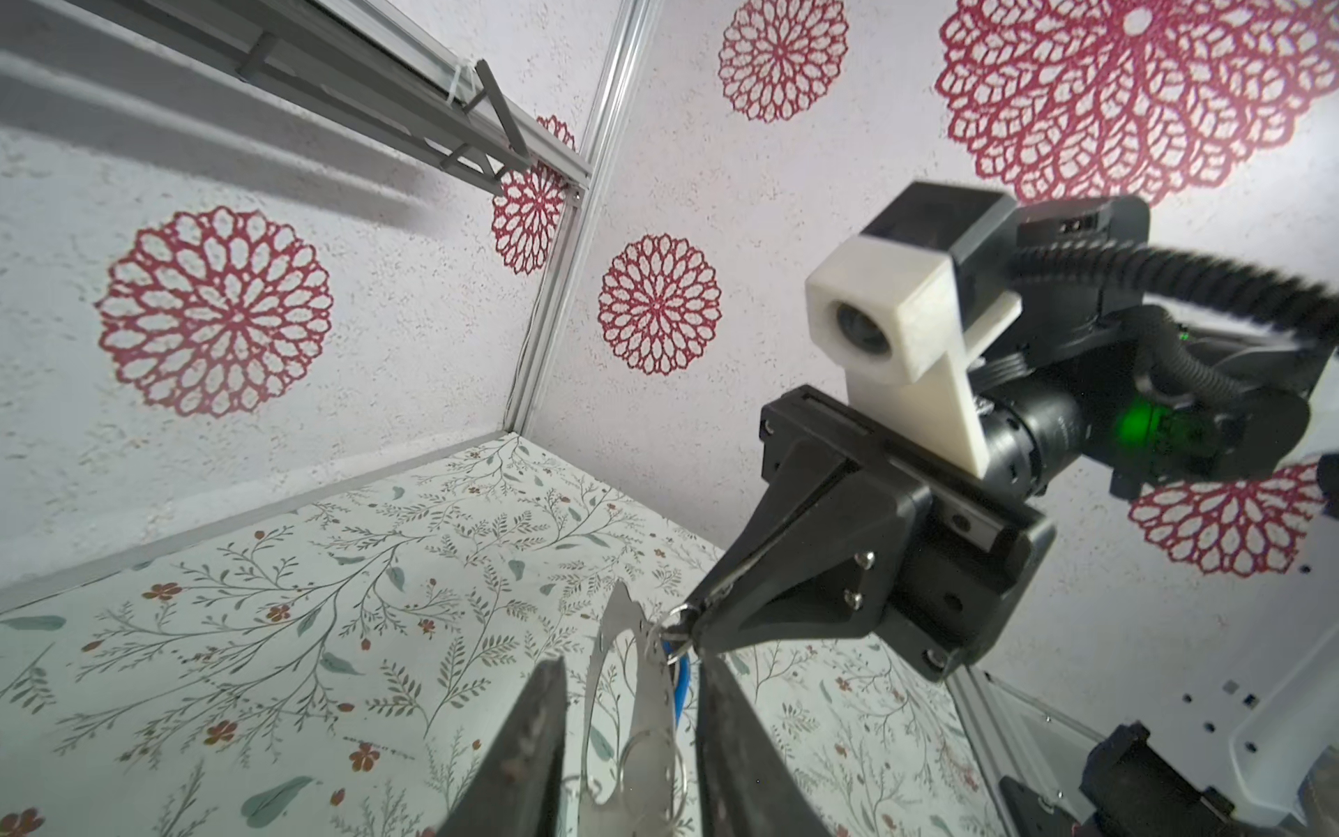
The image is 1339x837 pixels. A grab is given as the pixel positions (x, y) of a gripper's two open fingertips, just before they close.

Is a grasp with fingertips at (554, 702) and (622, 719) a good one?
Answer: Yes

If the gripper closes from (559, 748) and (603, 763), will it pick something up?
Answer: Yes

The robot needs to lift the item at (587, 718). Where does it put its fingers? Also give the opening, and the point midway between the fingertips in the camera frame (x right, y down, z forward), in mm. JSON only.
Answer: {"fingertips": [[557, 740], [607, 760]], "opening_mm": 40, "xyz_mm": [-34, 231, 344]}

